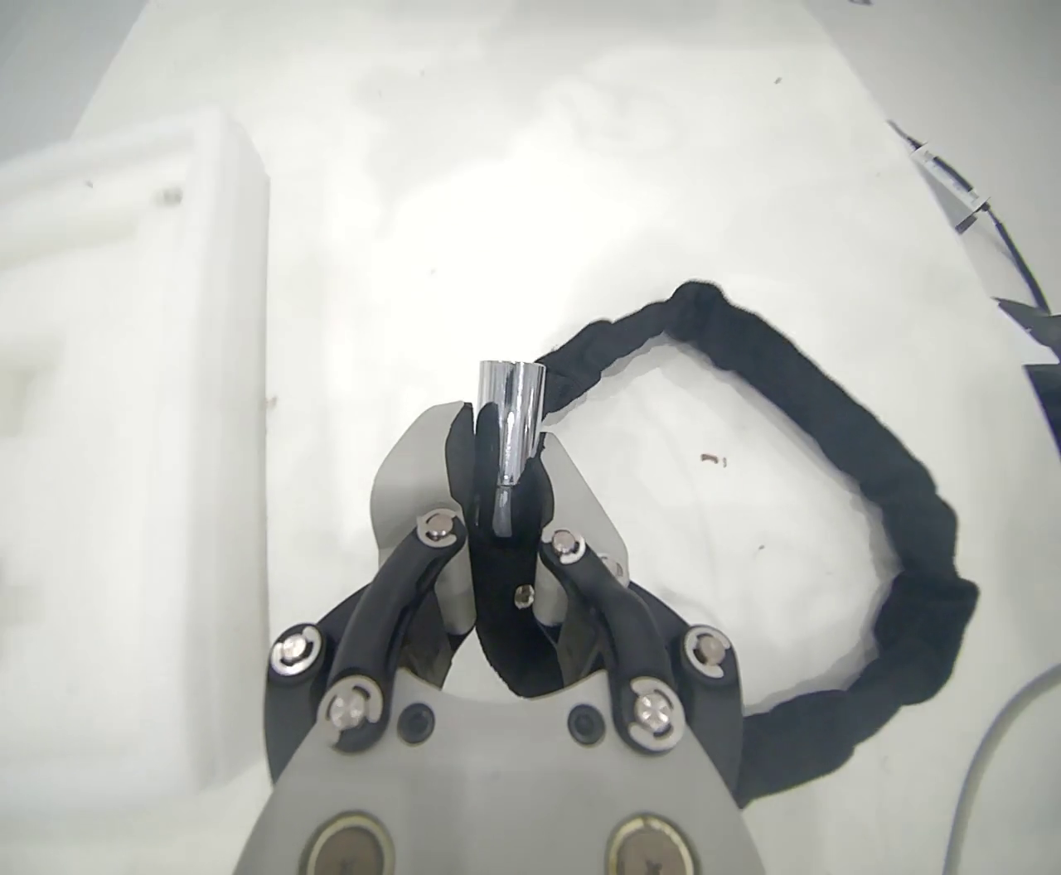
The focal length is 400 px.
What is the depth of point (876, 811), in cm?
13.5
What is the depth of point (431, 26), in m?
0.29
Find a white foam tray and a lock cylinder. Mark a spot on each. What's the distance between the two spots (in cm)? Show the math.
White foam tray: pixel (124, 415), depth ≈ 15.1 cm
Lock cylinder: pixel (512, 415), depth ≈ 11.2 cm
Difference in the image plane ≈ 15.5 cm
Depth difference = 15.1 - 11.2 = 3.9 cm
Distance = sqrt(difference in the image plane^2 + depth difference^2) = sqrt(15.5^2 + 3.9^2) = 16.0 cm
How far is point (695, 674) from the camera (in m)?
0.07
